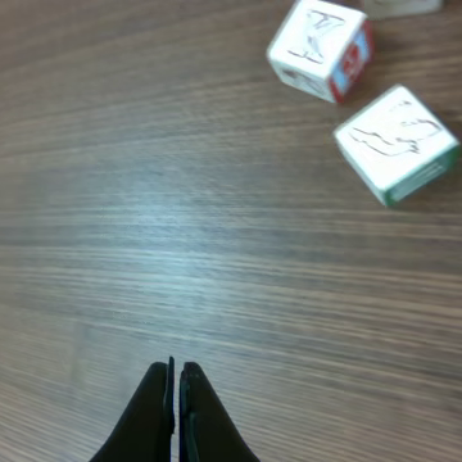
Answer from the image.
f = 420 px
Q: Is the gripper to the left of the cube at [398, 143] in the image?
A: Yes
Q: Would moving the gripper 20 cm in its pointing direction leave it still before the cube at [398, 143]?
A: No
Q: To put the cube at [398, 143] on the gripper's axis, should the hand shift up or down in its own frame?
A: Up
